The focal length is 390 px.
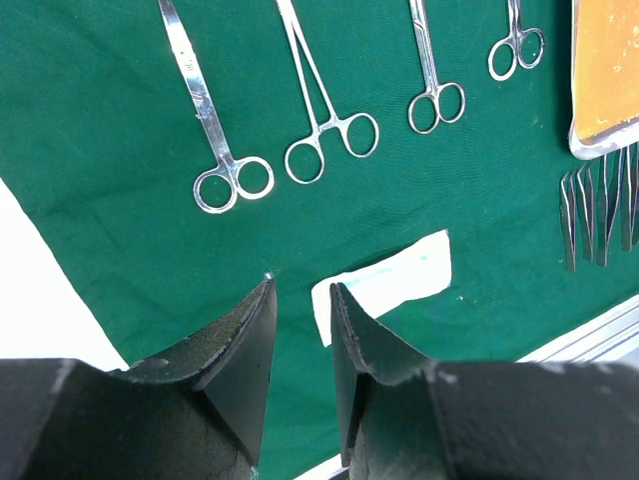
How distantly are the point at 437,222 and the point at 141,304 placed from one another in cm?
23.3

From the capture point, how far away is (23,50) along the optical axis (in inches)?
7.67

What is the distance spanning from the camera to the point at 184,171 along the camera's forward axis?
243mm

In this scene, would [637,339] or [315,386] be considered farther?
[637,339]

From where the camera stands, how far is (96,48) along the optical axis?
0.205 meters

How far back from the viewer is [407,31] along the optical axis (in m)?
0.260

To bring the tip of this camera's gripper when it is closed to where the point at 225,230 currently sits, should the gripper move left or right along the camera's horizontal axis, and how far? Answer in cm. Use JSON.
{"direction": "left", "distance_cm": 5.7}

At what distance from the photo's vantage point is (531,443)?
1.14 inches

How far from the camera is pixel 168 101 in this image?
0.226m

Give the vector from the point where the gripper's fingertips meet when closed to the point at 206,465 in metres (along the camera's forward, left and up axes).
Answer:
(-0.082, 0.014, -0.021)

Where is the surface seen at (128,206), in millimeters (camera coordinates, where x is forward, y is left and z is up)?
(238, 115, 23)

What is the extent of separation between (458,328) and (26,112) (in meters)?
0.372

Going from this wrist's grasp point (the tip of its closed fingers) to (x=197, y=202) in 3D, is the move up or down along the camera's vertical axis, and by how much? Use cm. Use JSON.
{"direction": "up", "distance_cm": 4.4}

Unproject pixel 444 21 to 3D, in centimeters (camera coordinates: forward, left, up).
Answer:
(26.6, -8.7, 15.2)

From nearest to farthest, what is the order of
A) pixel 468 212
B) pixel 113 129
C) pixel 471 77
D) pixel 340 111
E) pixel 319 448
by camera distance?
pixel 113 129, pixel 340 111, pixel 471 77, pixel 468 212, pixel 319 448

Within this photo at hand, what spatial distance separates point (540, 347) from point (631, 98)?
264 millimetres

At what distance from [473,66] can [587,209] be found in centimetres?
20.2

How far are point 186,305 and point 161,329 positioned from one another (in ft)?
0.079

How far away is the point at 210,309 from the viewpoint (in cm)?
27.9

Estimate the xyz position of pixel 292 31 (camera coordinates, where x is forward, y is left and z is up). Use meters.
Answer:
(0.235, 0.015, 0.128)

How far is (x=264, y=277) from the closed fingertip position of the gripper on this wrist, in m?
0.141

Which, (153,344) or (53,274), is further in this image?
(153,344)

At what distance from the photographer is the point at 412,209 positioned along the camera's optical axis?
31.1cm

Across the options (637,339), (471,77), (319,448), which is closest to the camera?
(471,77)

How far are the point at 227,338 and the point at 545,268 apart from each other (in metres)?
0.393

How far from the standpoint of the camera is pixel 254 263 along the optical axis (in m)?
0.280

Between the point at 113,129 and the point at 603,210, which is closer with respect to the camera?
the point at 113,129
